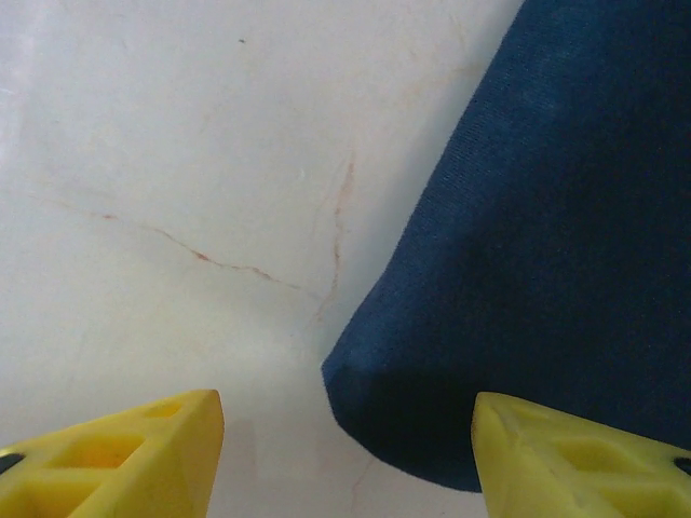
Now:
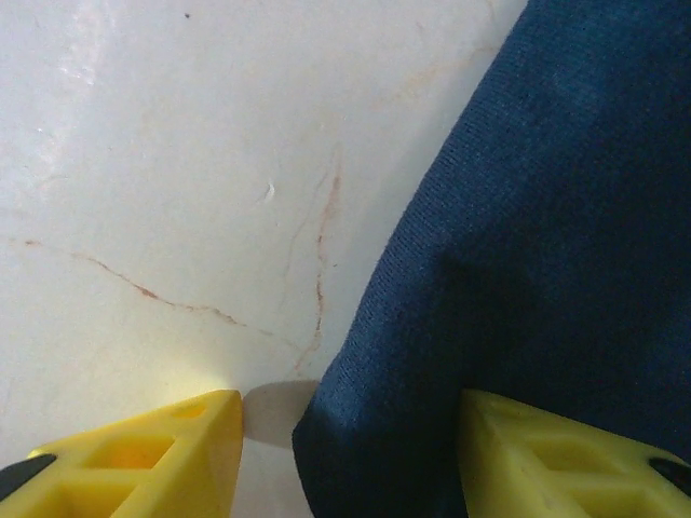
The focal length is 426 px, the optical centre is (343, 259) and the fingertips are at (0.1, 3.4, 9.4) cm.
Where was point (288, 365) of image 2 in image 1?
[311, 312]
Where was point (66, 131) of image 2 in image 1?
[144, 126]
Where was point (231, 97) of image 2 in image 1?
[273, 102]
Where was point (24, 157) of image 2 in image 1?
[108, 147]
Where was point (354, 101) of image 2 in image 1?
[364, 106]
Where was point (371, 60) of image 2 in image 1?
[377, 76]
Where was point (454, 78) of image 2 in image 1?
[437, 91]
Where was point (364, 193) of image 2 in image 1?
[372, 176]
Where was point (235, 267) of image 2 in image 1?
[272, 233]
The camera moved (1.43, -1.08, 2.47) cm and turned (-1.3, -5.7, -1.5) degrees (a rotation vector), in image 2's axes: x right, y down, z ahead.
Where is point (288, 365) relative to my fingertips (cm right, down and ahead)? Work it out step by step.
Match in image 1: (311, 312)
Lens distortion: small
Corrected for the turn = (311, 312) rotated by (1.3, 5.7, 1.5) degrees = (352, 302)
Shift in x = 352 − 288 = 64 px
Pixels from centre = 352 − 343 = 9 px
Depth = (focal length × move right − pixels from centre × move ahead) ÷ shift = (426 × 1.43 − 9 × 2.47) ÷ 64 = (609.18 − 22.23) ÷ 64 = 586.95 ÷ 64 = 9.2 cm
Right of the camera = (x − centre x) × depth ÷ focal length = (288 − 343) × 9.2 ÷ 426 = -1.2 cm
Down from the camera = (y − centre y) × depth ÷ focal length = (365 − 259) × 9.2 ÷ 426 = 2.3 cm
From the fingertips = (right, down, depth) − fingertips = (-1.2, 2.3, 9.2) − (0.1, 3.4, 9.4) = (-1.3, -1.1, -0.2) cm
If I closed now, would that point be between the fingertips? maybe
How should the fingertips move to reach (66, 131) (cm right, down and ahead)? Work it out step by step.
Match in image 1: (144, 126)
Lens distortion: small
Corrected for the turn = (144, 126) rotated by (1.3, 5.7, 1.5) degrees = (196, 116)
Shift in x = 196 − 66 = 130 px
Pixels from centre = 196 − 343 = -147 px
Depth = (focal length × move right − pixels from centre × move ahead) ÷ shift = (426 × 1.43 − (-147) × 2.47) ÷ 130 = (609.18 − (-363.09)) ÷ 130 = 972.27 ÷ 130 = 7.5 cm
Right of the camera = (x − centre x) × depth ÷ focal length = (66 − 343) × 7.5 ÷ 426 = -4.9 cm
Down from the camera = (y − centre y) × depth ÷ focal length = (131 − 259) × 7.5 ÷ 426 = -2.3 cm
From the fingertips = (right, down, depth) − fingertips = (-4.9, -2.3, 7.5) − (0.1, 3.4, 9.4) = (-5.0, -5.7, -1.9) cm
If I closed now, would that point be between the fingertips? no
